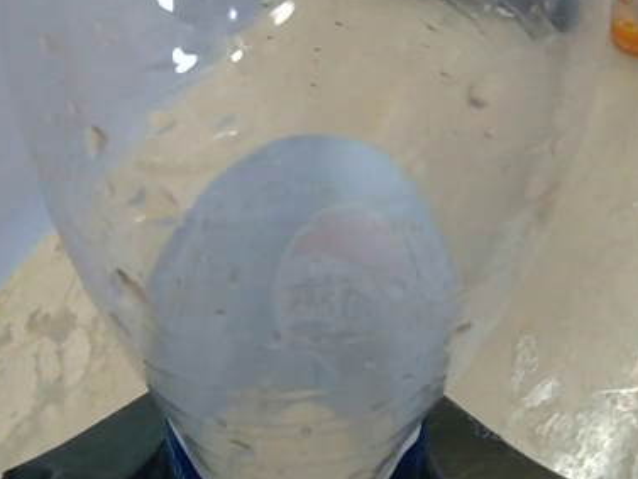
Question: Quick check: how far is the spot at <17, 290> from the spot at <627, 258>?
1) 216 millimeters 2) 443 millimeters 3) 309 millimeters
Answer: 2) 443 millimeters

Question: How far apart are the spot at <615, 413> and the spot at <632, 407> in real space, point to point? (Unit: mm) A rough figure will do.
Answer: 9 millimeters

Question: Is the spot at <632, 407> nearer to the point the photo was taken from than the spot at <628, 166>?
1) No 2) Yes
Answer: 2) Yes

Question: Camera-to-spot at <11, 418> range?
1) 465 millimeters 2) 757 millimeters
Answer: 1) 465 millimeters

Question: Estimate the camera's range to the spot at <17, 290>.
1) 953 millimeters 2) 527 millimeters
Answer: 2) 527 millimeters

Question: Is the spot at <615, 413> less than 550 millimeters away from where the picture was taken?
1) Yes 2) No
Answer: 1) Yes

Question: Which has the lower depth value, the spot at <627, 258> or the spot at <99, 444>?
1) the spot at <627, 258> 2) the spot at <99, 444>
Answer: 2) the spot at <99, 444>

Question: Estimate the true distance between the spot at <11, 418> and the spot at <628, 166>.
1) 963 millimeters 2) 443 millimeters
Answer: 2) 443 millimeters

